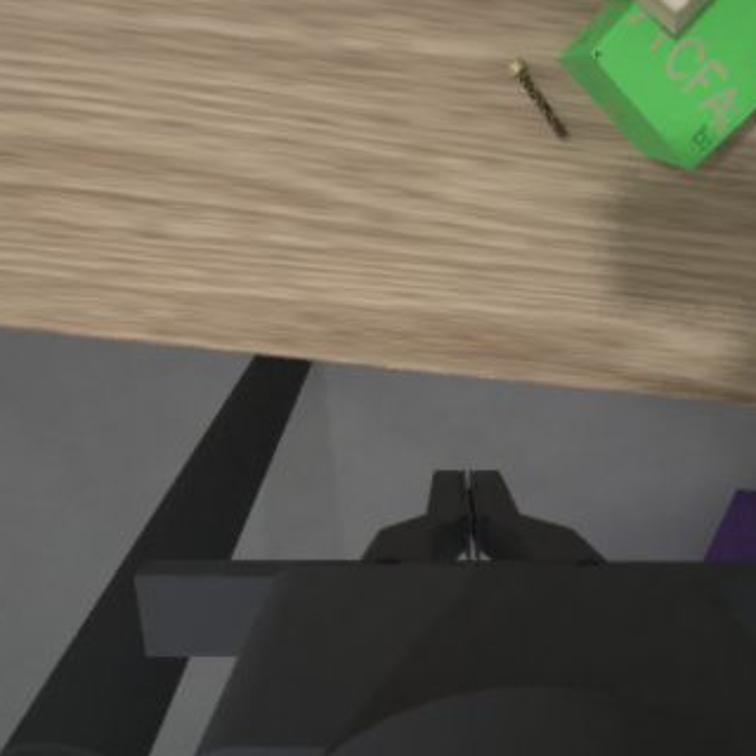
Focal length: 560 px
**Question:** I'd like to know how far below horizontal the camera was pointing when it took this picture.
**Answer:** 62 deg.

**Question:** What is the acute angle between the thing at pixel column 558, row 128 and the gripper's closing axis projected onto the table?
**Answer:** 50 deg.

